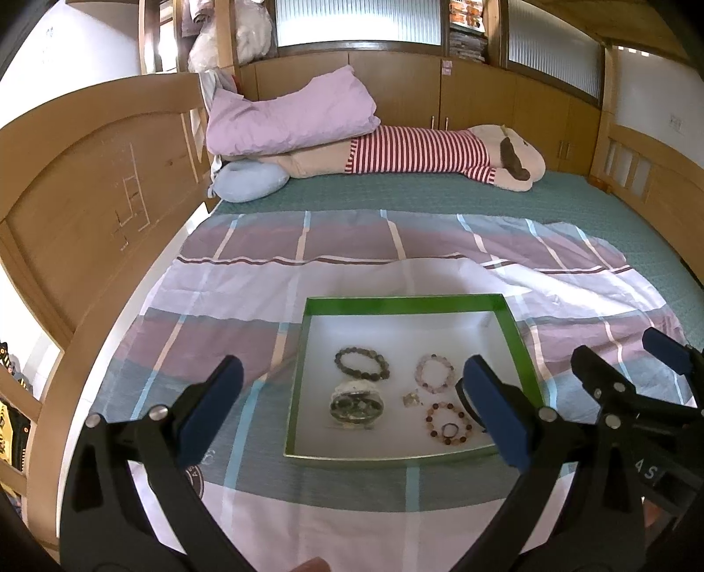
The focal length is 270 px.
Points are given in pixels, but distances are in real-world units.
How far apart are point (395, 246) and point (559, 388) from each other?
0.414 metres

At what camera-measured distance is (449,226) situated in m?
0.612

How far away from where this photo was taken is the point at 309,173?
86.5 centimetres

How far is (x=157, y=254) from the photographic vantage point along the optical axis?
20.53 inches

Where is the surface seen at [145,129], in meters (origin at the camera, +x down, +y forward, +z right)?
(-0.349, 0.415, -0.480)

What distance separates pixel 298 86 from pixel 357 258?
0.851 meters

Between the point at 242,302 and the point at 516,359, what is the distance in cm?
44.0

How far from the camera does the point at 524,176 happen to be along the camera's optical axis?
2.584ft

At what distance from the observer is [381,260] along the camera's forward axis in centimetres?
52.3

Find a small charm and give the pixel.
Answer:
[412, 398]

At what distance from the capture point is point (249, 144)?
68.7cm

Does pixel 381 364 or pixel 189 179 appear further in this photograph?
pixel 189 179

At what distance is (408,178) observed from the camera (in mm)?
856

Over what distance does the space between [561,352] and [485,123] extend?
3.574 feet

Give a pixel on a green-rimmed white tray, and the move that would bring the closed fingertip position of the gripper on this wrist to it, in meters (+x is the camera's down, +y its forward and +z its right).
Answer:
(396, 304), offset (-0.003, 0.225, 0.059)

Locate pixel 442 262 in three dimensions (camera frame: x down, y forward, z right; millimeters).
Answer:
(-33, 502, 174)

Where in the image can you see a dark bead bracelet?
(362,363)

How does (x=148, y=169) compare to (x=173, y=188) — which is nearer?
(x=148, y=169)

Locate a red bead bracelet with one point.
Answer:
(450,420)

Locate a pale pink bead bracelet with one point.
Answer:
(434, 372)

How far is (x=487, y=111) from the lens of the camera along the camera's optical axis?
3.091 ft

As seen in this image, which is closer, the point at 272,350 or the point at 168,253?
the point at 272,350
